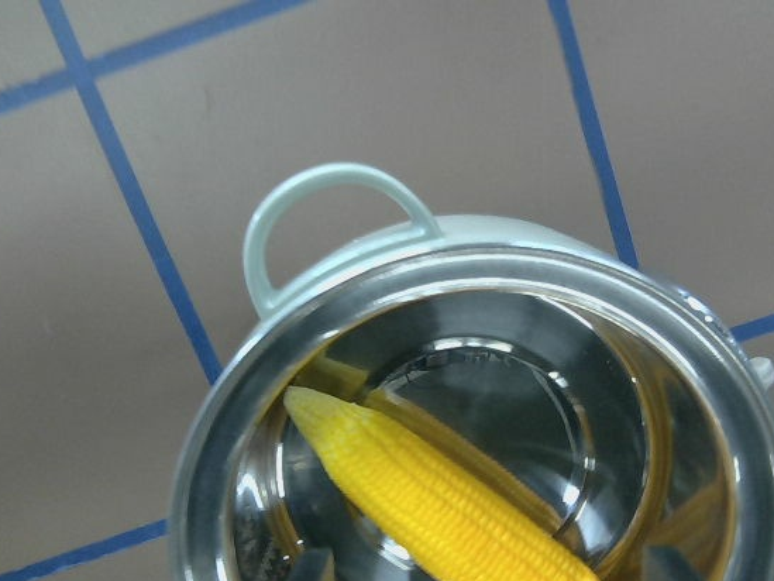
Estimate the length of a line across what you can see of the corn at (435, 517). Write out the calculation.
Physical size ≈ 4.4 cm
Opposite edges: (409, 552), (469, 474)
Apparent size = √((469 − 409)² + (552 − 474)²) = 98 px
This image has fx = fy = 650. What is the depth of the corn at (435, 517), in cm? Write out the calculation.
Distance = focal length × physical size / apparent size = 650 × 4.4 / 98 = 29.2 cm
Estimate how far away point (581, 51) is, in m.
0.332
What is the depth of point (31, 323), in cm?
34.7
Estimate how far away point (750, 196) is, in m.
0.352
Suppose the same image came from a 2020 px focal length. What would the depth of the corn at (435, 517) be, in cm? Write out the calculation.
Distance = focal length × physical size / apparent size = 2020 × 4.4 / 98 = 90.7 cm
